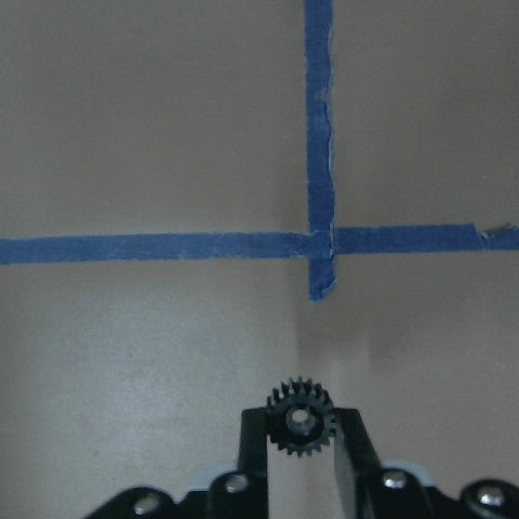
**Figure out the distance from the fingertips to the black gear. Measure in centimetres.**
1.1

